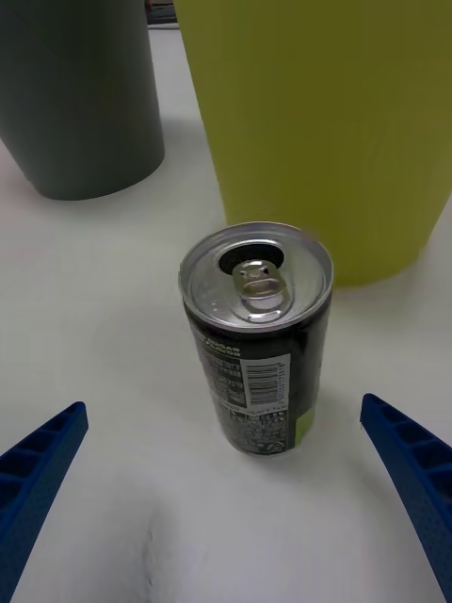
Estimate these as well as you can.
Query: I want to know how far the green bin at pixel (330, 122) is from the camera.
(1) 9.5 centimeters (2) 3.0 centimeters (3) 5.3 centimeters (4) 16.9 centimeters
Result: 4
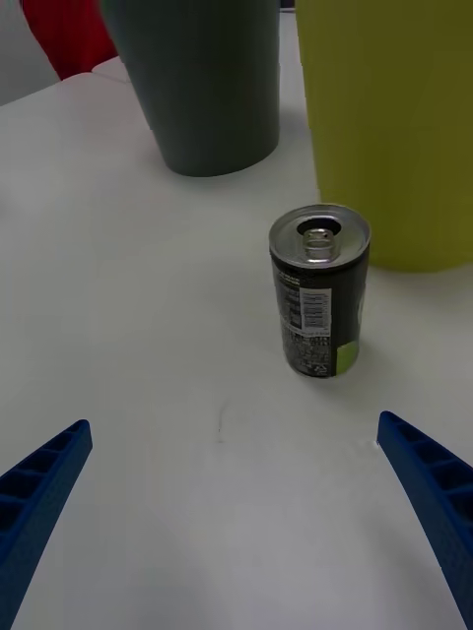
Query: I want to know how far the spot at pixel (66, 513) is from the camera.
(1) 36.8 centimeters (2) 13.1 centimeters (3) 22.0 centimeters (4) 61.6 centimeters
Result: 3
